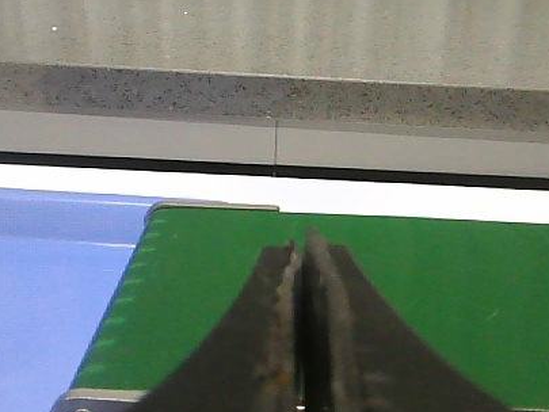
Checking the point at [221, 240] against the point at [339, 161], the farther from the camera turns out to be the point at [339, 161].
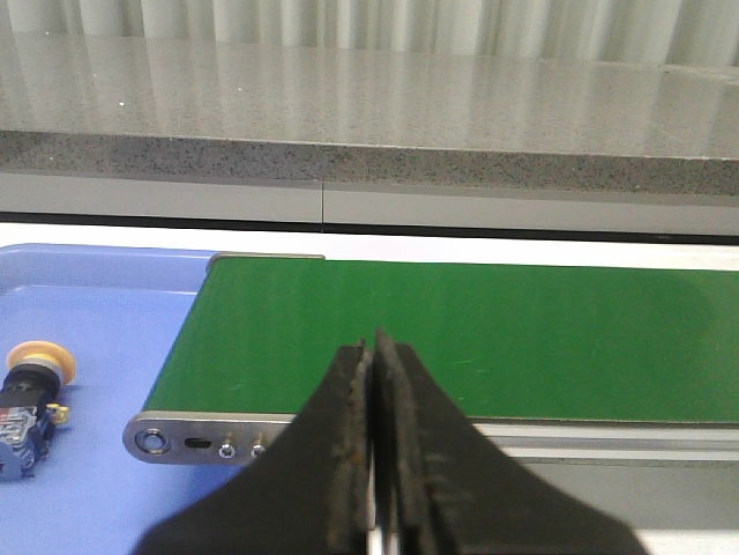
Checking the blue tray at [104, 313] against the button at [28, 397], the farther from the camera turns out to be the blue tray.
